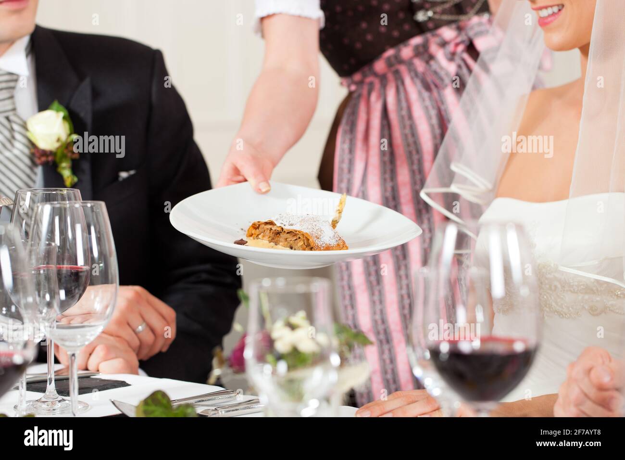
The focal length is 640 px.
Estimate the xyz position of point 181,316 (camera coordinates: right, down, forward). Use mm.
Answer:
(-356, 235, 1729)

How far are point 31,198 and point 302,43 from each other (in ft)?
2.98

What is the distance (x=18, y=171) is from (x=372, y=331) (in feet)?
3.82

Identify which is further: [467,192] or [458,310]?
[467,192]

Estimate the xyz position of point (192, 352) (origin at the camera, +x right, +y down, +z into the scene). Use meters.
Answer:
(-0.32, 0.33, 1.71)

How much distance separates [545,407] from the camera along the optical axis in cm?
90

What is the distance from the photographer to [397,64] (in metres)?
2.00

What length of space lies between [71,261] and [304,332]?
14.5 inches

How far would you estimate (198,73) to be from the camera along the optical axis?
372cm

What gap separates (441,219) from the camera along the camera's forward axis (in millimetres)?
1989

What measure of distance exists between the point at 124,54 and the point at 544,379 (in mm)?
1500

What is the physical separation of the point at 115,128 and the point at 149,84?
0.60 ft

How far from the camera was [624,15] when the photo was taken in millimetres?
1252

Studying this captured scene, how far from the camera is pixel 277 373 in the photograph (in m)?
0.53

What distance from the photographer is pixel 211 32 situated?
3695mm

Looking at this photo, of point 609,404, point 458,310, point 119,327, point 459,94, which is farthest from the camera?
point 459,94

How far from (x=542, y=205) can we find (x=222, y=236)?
30.6 inches

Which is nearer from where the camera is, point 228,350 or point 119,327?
point 119,327

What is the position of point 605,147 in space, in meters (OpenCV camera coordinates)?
(0.57, -0.16, 1.25)

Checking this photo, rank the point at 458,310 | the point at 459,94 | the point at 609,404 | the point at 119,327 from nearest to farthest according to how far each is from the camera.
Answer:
the point at 458,310 → the point at 609,404 → the point at 119,327 → the point at 459,94

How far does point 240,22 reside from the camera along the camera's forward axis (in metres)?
3.57

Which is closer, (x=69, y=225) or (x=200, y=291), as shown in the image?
(x=69, y=225)

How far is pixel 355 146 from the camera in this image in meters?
2.05
